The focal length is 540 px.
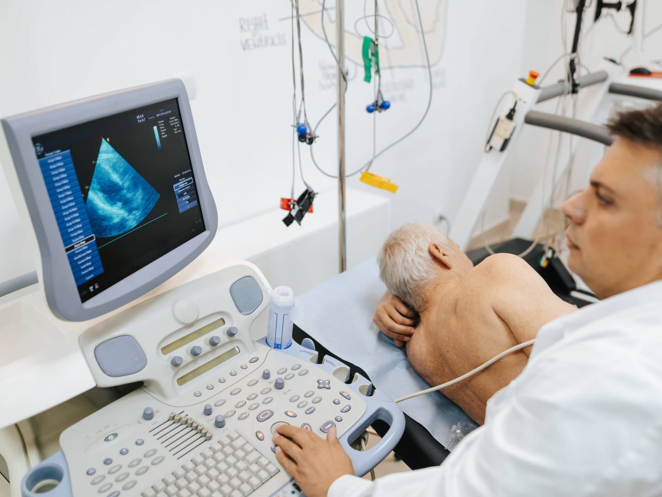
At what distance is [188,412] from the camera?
1017 millimetres

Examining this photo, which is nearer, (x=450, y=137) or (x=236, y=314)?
(x=236, y=314)

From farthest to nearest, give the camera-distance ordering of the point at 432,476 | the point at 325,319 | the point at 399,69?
the point at 399,69 > the point at 325,319 > the point at 432,476

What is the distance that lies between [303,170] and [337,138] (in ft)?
0.69

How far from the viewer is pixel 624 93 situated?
8.04 feet

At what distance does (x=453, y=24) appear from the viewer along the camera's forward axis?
8.44ft

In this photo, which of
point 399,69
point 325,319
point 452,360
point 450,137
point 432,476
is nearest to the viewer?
point 432,476

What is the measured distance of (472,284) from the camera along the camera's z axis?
1296mm

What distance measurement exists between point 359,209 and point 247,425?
1.12 m

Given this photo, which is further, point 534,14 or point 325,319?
point 534,14

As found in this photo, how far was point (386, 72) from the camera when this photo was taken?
91.7 inches

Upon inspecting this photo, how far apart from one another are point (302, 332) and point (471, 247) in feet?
6.56

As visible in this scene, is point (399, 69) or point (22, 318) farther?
point (399, 69)

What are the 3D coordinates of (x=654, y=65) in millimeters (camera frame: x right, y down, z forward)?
(1829, -1032, 2990)

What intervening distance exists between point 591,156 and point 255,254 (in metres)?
1.78

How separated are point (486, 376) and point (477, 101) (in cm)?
211

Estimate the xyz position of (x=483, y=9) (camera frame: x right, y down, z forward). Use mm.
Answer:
(781, -1221, 2732)

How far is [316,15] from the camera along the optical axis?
195 centimetres

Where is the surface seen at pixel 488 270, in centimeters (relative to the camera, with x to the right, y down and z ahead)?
(38, 5, 128)

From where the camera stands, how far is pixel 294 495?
877mm

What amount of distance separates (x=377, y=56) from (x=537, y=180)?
2221 millimetres

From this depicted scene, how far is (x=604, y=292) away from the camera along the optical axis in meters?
0.78

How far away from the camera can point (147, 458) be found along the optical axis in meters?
0.92
